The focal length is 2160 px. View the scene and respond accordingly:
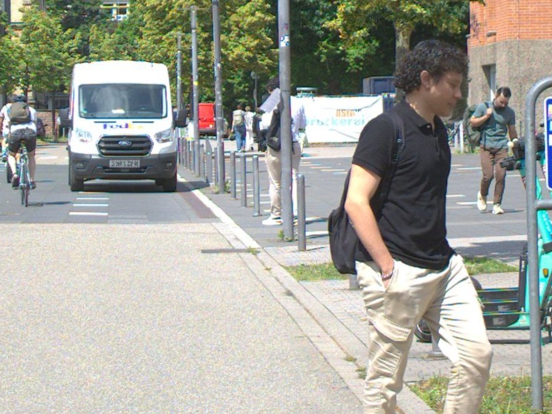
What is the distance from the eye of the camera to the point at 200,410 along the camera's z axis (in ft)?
36.3

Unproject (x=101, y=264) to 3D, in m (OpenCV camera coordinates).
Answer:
(-1.67, 0.54, 20.74)

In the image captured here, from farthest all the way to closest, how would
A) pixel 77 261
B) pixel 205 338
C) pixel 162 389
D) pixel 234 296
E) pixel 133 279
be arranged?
pixel 77 261
pixel 133 279
pixel 234 296
pixel 205 338
pixel 162 389

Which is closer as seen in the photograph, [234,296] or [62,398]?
[62,398]

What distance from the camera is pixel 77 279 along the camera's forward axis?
62.5 ft

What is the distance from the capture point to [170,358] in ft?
43.5

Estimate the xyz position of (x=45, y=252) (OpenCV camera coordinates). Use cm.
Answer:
(-239, 47, 2233)

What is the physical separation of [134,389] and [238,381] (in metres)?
0.75

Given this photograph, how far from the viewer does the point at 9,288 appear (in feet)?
58.9

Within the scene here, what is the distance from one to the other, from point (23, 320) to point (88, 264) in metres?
5.43

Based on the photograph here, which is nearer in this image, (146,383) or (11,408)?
(11,408)

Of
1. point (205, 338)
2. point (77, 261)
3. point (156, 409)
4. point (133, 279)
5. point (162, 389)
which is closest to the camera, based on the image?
point (156, 409)

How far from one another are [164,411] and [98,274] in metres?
8.71

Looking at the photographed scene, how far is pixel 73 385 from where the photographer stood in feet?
39.0

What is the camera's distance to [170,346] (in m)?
13.8

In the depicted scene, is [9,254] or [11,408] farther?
[9,254]

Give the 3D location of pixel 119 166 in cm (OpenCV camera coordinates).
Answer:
(-285, -74, 3941)

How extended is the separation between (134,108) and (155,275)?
67.9 ft

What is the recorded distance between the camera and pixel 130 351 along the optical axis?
13.5 metres

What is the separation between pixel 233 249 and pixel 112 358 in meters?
9.82

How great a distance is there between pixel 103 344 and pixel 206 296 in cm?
353

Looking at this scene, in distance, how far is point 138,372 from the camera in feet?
41.3

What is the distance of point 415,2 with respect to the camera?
18829 millimetres
